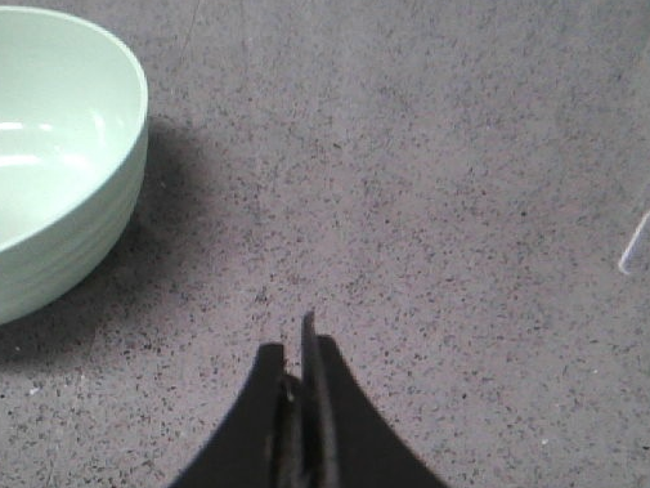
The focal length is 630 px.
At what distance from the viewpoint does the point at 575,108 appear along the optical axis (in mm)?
451

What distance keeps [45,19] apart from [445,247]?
25.8 centimetres

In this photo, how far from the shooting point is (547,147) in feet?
1.390

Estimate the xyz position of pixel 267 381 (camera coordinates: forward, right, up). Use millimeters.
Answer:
(96, -9, -21)

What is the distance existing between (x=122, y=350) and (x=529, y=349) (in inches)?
7.96

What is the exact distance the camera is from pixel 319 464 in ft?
0.274

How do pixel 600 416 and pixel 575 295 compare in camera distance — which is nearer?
pixel 600 416

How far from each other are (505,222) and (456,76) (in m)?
0.143

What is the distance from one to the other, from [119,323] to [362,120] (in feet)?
0.703

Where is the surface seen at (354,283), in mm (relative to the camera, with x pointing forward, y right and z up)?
(347, 16, -22)

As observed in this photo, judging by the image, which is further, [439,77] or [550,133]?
[439,77]

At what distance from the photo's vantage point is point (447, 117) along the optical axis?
44.1 cm

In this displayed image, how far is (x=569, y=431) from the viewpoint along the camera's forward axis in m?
0.299

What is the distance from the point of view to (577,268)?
360mm

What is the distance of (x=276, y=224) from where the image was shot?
37.1 cm

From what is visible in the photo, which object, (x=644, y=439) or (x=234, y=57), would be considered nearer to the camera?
(x=644, y=439)

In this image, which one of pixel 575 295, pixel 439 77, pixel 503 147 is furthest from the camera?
pixel 439 77

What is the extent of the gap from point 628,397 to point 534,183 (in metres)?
0.142

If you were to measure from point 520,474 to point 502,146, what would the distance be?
0.216 m

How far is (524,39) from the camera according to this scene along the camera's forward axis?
506mm

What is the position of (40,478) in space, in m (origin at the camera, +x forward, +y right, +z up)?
(0.273, -0.123, -0.101)

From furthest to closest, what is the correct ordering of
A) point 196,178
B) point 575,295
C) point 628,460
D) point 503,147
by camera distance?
point 503,147
point 196,178
point 575,295
point 628,460

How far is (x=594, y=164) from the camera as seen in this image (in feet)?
1.362
